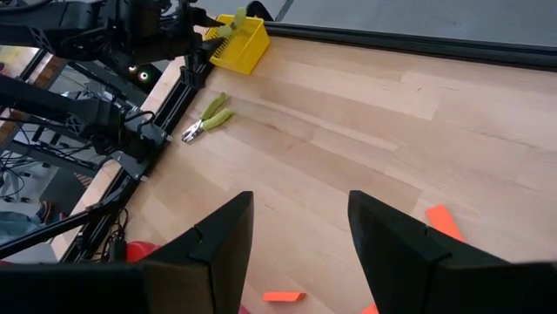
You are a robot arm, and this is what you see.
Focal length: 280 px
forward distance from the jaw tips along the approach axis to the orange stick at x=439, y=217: 18.7 centimetres
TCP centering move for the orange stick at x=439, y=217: 17.9 centimetres to the right, 12.5 centimetres down
